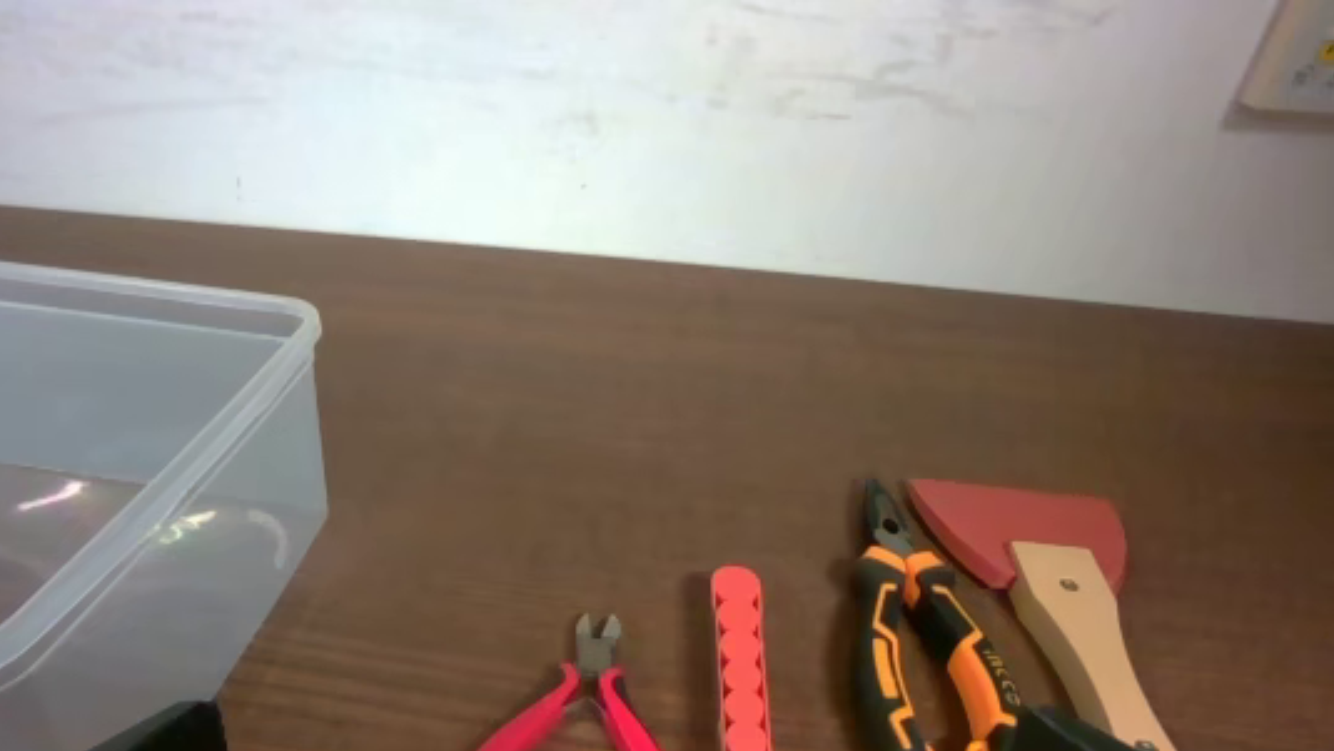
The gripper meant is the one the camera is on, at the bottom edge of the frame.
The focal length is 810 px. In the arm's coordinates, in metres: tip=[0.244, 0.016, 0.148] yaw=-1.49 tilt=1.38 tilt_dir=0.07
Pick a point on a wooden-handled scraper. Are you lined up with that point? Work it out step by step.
Wooden-handled scraper: pixel (1033, 540)
Where the gripper would land if it went straight down: below the image
Offset right in the image ≈ 0.195 m
Offset up in the image ≈ 0.212 m
Image right, in the arm's axes = (cos(yaw), sin(yaw)) = (cos(-1.49), sin(-1.49)) = (0.081, -0.997)
Image up, in the arm's axes = (-sin(yaw), cos(yaw)) = (0.997, 0.081)
Move = offset right × image right + offset up × image up = 0.195 × (0.081, -0.997) + 0.212 × (0.997, 0.081) = (0.227, -0.177) m
New position = tip + move = (0.244, 0.016) + (0.227, -0.177) = (0.471, -0.161) m
Length of the move = √(0.227² + (-0.177)²) = 0.288 m
Lined up (within 0.02 m)? 0.288 ≥ 0.02, so no
